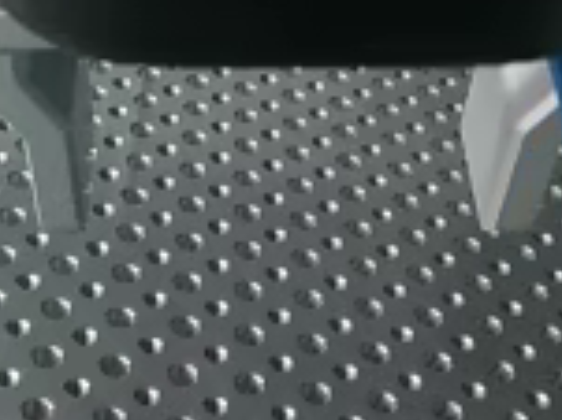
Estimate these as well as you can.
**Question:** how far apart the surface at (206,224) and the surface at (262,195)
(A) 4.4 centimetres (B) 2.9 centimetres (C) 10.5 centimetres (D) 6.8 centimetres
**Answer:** B

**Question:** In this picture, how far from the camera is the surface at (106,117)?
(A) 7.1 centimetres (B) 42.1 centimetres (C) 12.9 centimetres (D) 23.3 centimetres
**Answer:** B

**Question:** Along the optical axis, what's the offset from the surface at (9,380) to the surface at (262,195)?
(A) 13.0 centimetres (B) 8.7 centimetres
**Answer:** B

